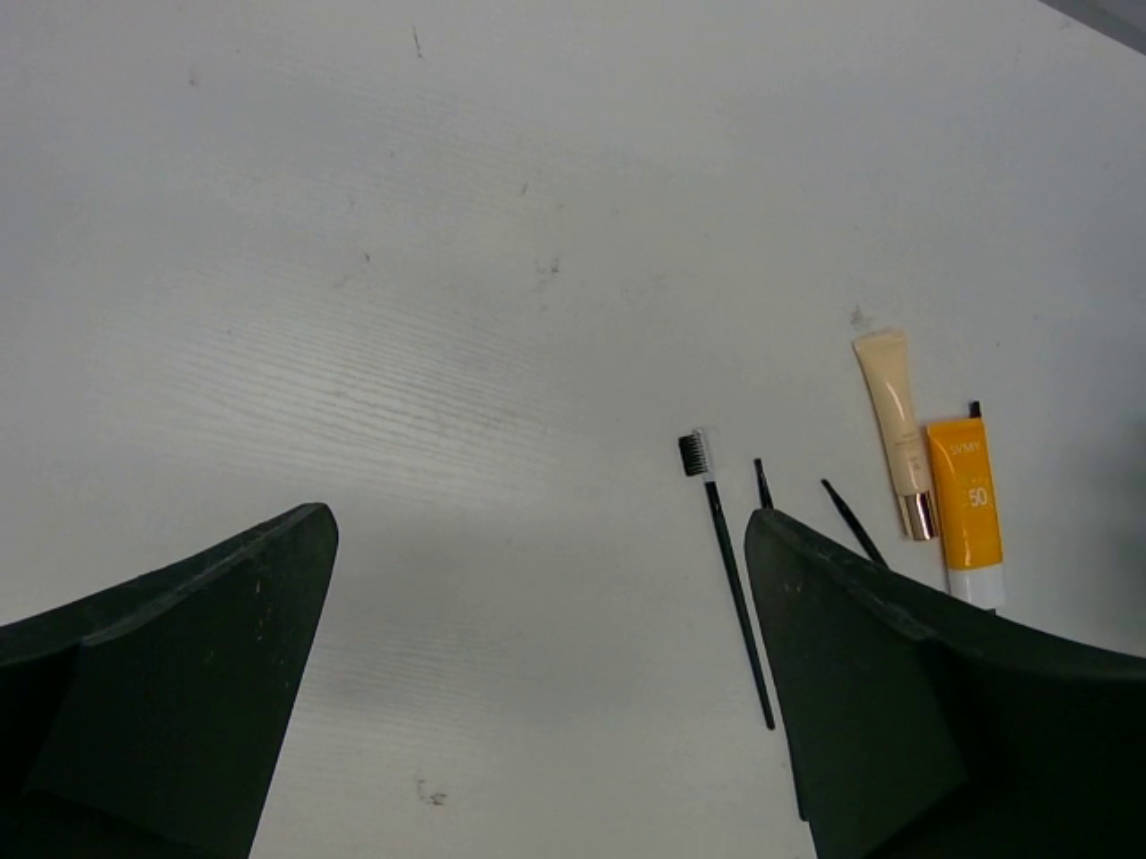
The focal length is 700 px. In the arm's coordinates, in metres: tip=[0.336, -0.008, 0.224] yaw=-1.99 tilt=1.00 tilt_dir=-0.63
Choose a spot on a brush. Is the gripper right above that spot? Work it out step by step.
Brush: pixel (693, 446)
Going straight down, the gripper lands at: (429, 507)
Error right in the picture: about 0.141 m
Error up in the picture: about 0.032 m
Picture right, in the arm's axes = (cos(yaw), sin(yaw)) = (cos(-1.99), sin(-1.99)) = (-0.407, -0.913)
Picture up, in the arm's axes = (-sin(yaw), cos(yaw)) = (0.913, -0.407)
Move = error right * picture right + error up * picture up = 0.141 * (-0.407, -0.913) + 0.032 * (0.913, -0.407) = (-0.028, -0.142) m
Target = tip + move = (0.336, -0.008) + (-0.028, -0.142) = (0.308, -0.150) m
Length of the move = sqrt((-0.028)^2 + (-0.142)^2) = 0.145 m
Lined up (within 0.02 m)? 0.145 >= 0.02, so no
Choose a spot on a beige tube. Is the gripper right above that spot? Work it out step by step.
Beige tube: pixel (881, 353)
Going straight down, the gripper lands at: (429, 507)
Error right in the picture: about 0.262 m
Error up in the picture: about 0.090 m
Picture right, in the arm's axes = (cos(yaw), sin(yaw)) = (cos(-1.99), sin(-1.99)) = (-0.407, -0.913)
Picture up, in the arm's axes = (-sin(yaw), cos(yaw)) = (0.913, -0.407)
Move = error right * picture right + error up * picture up = 0.262 * (-0.407, -0.913) + 0.090 * (0.913, -0.407) = (-0.024, -0.276) m
Target = tip + move = (0.336, -0.008) + (-0.024, -0.276) = (0.312, -0.284) m
Length of the move = sqrt((-0.024)^2 + (-0.276)^2) = 0.277 m
Lined up (within 0.02 m)? 0.277 >= 0.02, so no
